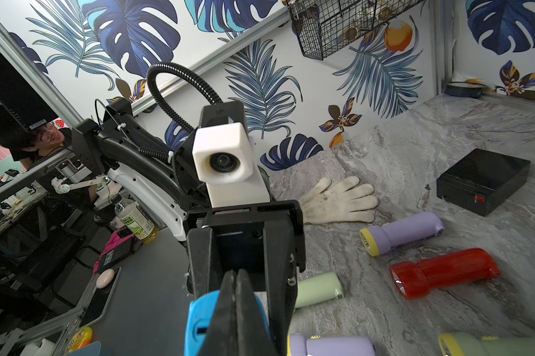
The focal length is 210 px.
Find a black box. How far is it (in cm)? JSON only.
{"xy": [485, 177], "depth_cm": 34.2}
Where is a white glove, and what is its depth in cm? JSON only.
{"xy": [343, 203], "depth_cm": 48.5}
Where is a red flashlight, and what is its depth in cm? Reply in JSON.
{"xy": [462, 267], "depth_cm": 29.2}
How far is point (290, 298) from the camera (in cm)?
12.2
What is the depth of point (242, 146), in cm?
13.2
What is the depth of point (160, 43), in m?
0.57
